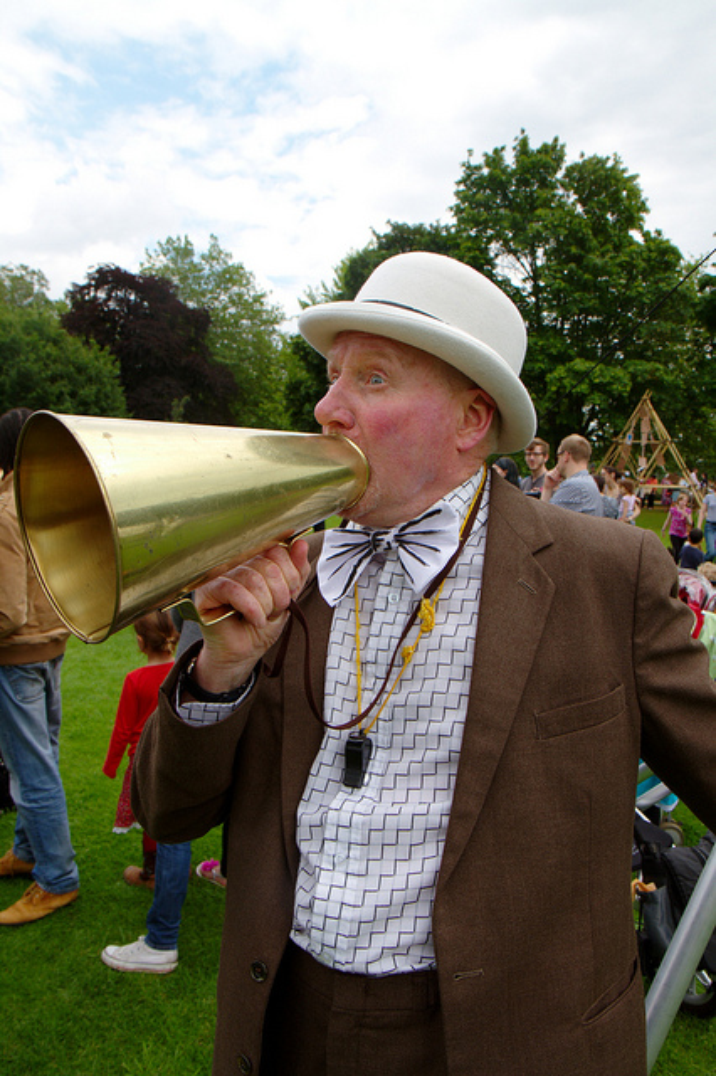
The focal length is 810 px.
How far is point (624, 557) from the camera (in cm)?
77.8
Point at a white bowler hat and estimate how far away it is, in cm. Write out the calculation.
Pixel: (441, 328)
Edges: (363, 286), (533, 407)
Size in pixels = sqrt((533 - 363)**2 + (407 - 286)**2) = 209 px
True size ~ 21.2 cm
Depth = focal length * true size / size in pixels = 810 * 21.2 / 209 = 82.2 cm
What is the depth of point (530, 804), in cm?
71.2
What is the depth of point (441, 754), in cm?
74.3
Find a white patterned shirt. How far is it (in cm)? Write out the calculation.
Pixel: (400, 777)
Edges: (350, 969), (471, 478)
Size in pixels = sqrt((471 - 350)**2 + (969 - 478)**2) = 506 px
True size ~ 46.6 cm
Depth = focal length * true size / size in pixels = 810 * 46.6 / 506 = 74.6 cm
